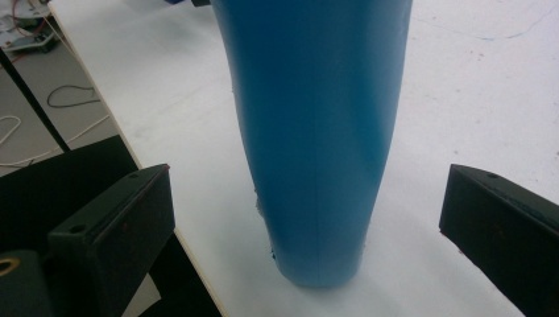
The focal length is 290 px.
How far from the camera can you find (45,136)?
156.9 centimetres

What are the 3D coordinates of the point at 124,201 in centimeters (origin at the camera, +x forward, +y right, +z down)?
(7.0, -3.8, 1.1)

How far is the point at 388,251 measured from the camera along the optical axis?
0.147 meters

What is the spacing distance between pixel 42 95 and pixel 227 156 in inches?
85.30

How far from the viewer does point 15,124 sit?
5.565 ft

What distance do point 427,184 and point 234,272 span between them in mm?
121

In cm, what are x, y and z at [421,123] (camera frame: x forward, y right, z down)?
(19.5, 9.7, -2.4)

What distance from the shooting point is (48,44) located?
2228 millimetres

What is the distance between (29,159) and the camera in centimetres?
148.4

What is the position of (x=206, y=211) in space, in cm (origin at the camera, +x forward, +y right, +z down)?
(18.1, -4.6, 3.4)

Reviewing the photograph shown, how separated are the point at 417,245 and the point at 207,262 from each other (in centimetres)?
11.3

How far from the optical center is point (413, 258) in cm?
14.3

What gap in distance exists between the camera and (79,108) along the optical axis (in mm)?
1614

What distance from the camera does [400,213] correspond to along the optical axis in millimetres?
159

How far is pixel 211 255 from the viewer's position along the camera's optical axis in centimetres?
16.3
